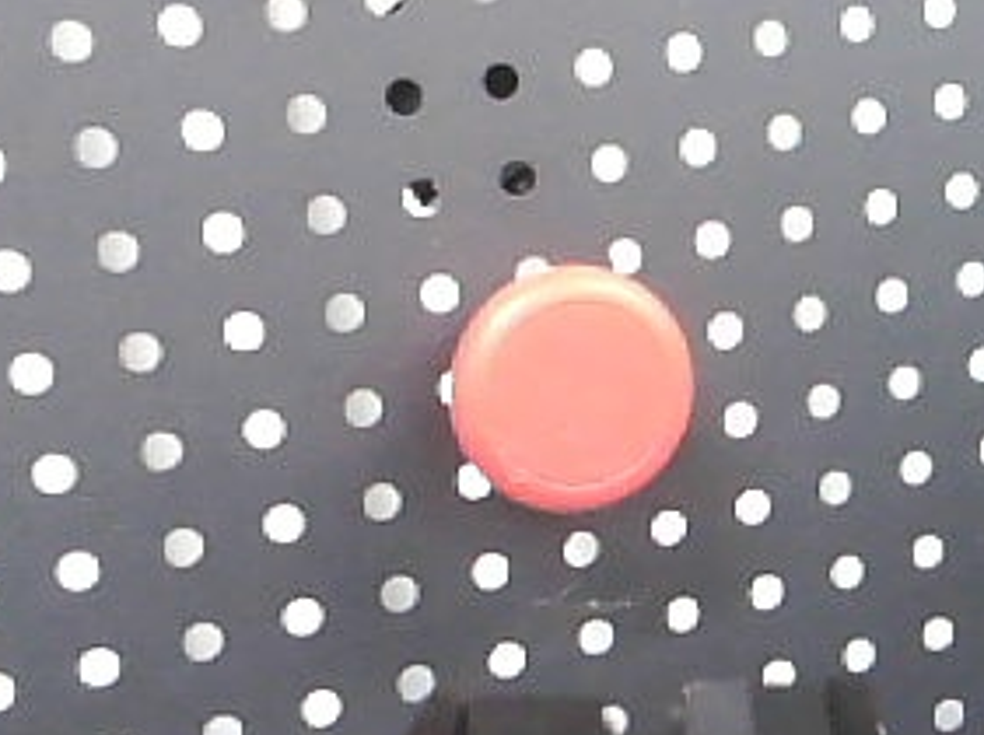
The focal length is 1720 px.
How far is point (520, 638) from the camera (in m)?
0.291
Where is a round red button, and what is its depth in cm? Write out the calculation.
Pixel: (576, 369)
Endpoints: (572, 267), (572, 509)
Size in pixels = 509 - 267 = 242 px
Real size ≈ 3.8 cm
Depth = focal length · real size / size in pixels = 1720 · 3.8 / 242 = 27.0 cm
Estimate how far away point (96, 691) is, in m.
0.273
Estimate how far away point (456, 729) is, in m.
0.107
